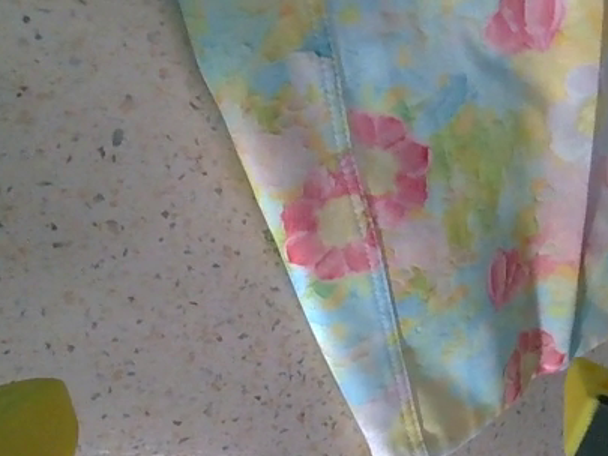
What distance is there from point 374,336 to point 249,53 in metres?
0.12

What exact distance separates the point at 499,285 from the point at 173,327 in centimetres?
13.6

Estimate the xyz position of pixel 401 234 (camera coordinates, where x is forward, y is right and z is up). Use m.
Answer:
(0.222, 0.038, -0.002)

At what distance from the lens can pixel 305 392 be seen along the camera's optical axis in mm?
239

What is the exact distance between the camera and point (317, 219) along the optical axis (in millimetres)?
210

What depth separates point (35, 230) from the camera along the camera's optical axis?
0.597 feet

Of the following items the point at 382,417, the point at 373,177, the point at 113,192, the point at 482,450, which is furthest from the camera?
the point at 482,450

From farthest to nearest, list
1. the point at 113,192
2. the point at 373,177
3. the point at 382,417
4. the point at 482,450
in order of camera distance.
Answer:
1. the point at 482,450
2. the point at 382,417
3. the point at 373,177
4. the point at 113,192

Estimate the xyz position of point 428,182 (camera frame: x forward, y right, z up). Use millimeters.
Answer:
(222, 48, 18)

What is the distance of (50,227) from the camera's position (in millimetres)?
184

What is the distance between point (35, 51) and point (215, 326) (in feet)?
0.35

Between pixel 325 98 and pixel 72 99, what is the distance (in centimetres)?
8.0

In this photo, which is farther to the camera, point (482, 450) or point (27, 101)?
point (482, 450)

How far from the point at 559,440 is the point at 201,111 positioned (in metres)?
0.28

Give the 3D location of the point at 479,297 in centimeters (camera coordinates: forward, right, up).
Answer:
(24.5, 7.5, -3.0)

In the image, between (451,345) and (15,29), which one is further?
(451,345)

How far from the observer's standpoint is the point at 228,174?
0.679ft

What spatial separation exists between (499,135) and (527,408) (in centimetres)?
16.2

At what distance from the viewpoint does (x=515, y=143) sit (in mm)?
234

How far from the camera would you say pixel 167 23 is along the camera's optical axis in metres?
0.19

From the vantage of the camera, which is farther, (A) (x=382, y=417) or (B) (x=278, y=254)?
(A) (x=382, y=417)

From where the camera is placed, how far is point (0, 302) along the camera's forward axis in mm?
181

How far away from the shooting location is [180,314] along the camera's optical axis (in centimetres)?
20.8
